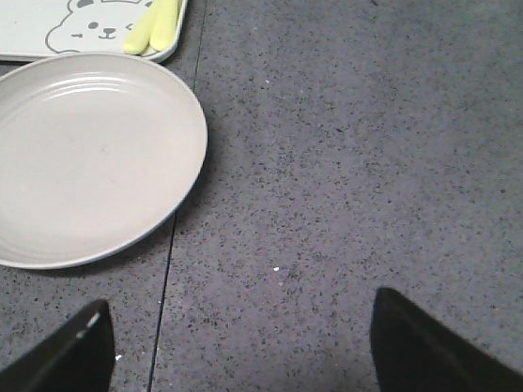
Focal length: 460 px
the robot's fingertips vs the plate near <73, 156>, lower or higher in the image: Lower
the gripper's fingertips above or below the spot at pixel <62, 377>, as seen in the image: Above
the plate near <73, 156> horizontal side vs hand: Left
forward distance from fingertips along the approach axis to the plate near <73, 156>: 9.9 in
